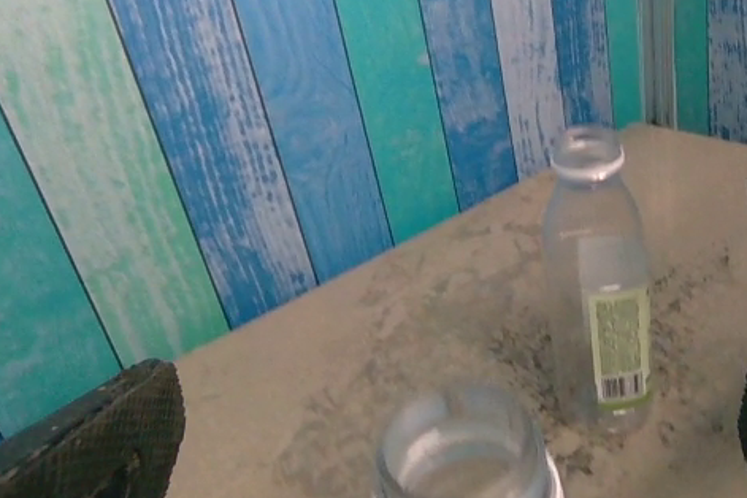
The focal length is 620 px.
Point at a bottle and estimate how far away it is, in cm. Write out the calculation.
Pixel: (595, 251)
Edge pixels: (548, 283), (648, 277)
Span in the image = √((648 − 548)² + (283 − 277)²) = 100 px
Real span ≈ 5.6 cm
Depth = focal length × real span / span in the image = 620 × 5.6 / 100 = 34.7 cm
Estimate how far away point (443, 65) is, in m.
0.68
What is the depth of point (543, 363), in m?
0.47
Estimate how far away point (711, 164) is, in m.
0.73
